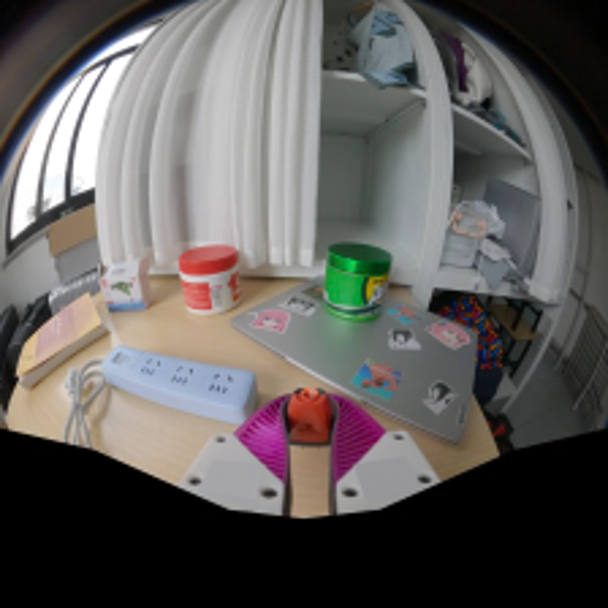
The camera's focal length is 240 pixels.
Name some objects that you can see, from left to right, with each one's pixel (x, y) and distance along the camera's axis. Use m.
white small box: [123, 286]; 0.325 m
white jar red lid: [218, 256]; 0.326 m
white power strip: [223, 394]; 0.184 m
green jar: [356, 275]; 0.291 m
gray laptop: [411, 365]; 0.244 m
white small box: [460, 251]; 0.461 m
colorful patterned bag: [468, 310]; 0.676 m

